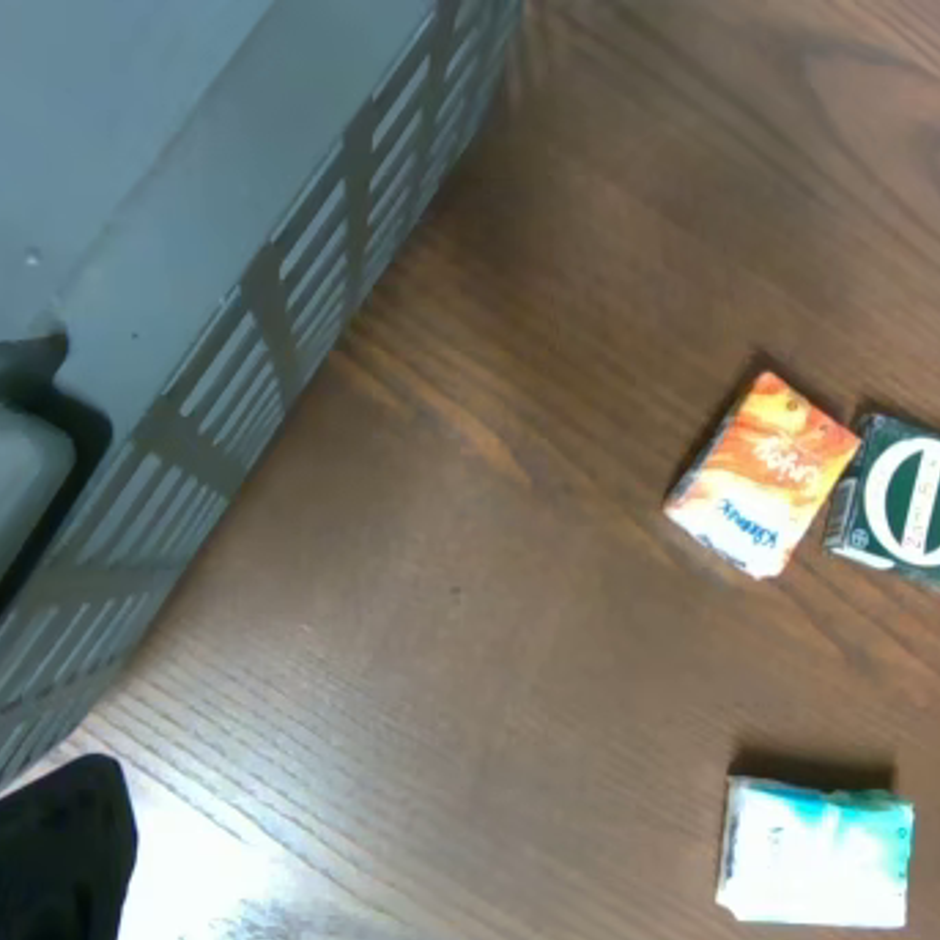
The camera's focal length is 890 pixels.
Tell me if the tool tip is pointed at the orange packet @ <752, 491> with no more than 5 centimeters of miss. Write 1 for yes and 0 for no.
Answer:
0
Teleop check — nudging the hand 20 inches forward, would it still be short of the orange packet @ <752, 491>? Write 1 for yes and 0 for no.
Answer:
0
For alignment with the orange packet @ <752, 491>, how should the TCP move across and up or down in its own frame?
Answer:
right by 8.2 centimeters; down by 8.9 centimeters
